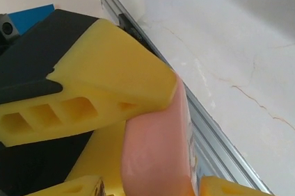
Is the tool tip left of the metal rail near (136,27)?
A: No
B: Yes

A: No

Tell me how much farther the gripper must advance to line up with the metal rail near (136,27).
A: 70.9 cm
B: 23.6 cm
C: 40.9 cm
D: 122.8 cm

C: 40.9 cm

